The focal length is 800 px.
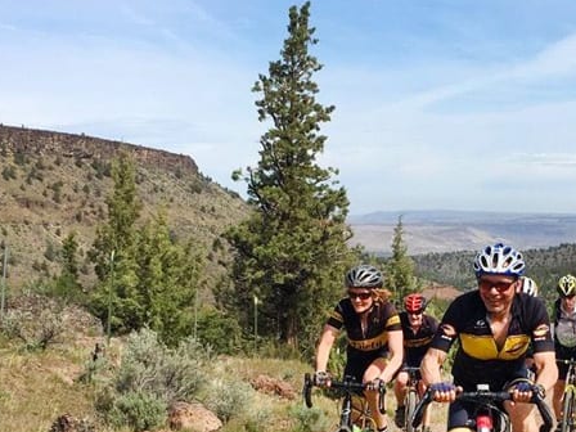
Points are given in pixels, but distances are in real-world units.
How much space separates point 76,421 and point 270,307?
68.7 feet

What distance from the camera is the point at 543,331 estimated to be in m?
5.78

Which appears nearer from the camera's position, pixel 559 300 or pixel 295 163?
pixel 559 300

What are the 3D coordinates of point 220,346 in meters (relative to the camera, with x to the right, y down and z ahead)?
(-2.30, 4.58, 28.40)

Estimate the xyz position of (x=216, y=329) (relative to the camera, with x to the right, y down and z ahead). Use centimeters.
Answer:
(-256, 422, 3005)

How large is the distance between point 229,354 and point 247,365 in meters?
5.72

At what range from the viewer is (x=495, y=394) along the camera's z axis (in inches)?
207

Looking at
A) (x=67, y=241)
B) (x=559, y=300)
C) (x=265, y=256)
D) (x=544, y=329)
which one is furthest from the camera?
(x=67, y=241)

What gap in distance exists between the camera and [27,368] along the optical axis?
53.9ft

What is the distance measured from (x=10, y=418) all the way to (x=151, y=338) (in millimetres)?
2662

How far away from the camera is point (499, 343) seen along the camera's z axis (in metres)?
5.89

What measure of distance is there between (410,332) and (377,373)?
248 centimetres

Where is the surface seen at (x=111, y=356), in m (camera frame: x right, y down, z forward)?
(-3.72, 3.07, 17.88)

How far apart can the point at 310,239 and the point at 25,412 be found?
18.1 metres

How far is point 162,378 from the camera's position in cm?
1365

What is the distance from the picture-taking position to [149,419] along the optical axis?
12332 millimetres

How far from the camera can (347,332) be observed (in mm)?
8039

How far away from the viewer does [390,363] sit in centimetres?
691

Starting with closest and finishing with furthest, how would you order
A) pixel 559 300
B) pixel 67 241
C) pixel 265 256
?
pixel 559 300 → pixel 265 256 → pixel 67 241

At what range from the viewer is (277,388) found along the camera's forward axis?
1616 cm

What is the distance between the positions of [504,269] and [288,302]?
1029 inches

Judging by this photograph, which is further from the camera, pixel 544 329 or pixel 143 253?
pixel 143 253

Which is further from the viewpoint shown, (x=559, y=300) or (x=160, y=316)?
(x=160, y=316)
